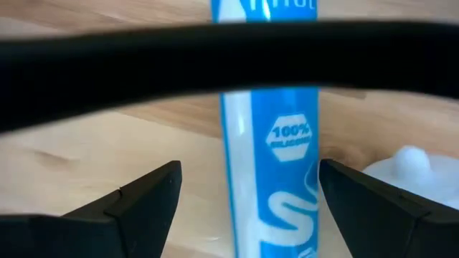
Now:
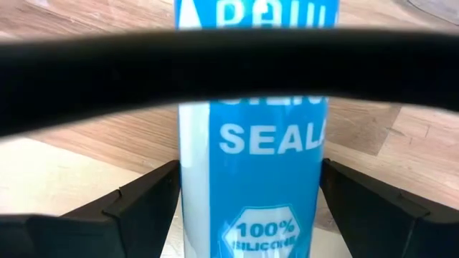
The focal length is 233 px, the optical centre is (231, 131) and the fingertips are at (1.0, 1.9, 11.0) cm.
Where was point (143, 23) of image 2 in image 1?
[179, 19]
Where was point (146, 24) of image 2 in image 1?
[182, 19]
